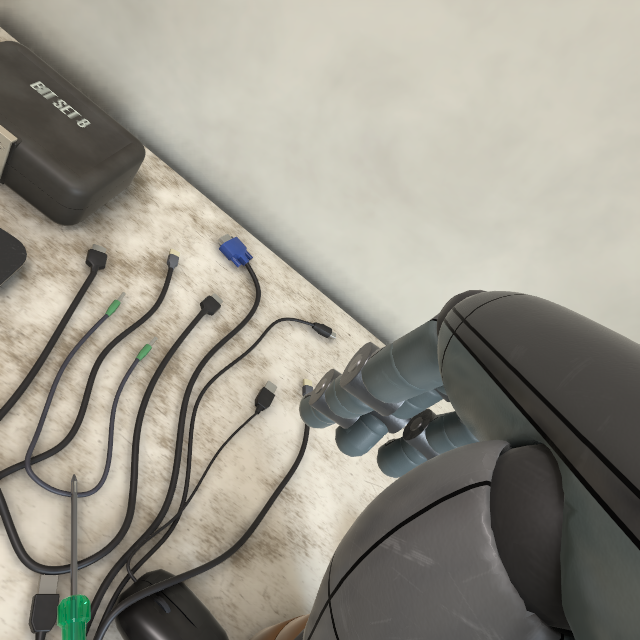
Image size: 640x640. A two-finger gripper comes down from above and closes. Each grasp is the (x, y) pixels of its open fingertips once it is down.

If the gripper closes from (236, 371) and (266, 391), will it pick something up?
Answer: No

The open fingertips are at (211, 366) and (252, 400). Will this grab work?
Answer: No

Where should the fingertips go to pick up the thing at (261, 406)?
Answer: [[238, 386], [286, 410]]

